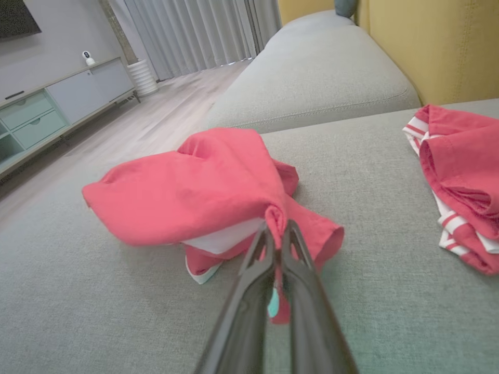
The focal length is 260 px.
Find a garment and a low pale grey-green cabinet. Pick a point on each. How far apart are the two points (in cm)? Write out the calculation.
Garment: at (192, 192), depth ≈ 16.3 cm
Low pale grey-green cabinet: at (21, 124), depth ≈ 175.6 cm
Gap across the image ≈ 186.2 cm
Depth gap = 175.6 − 16.3 = 159.3 cm
Distance = √(gap across the image² + depth gap²) = √(186.2² + 159.3²) = 245.0 cm
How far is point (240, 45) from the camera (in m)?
3.347
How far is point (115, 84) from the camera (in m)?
2.576
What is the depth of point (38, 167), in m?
2.005
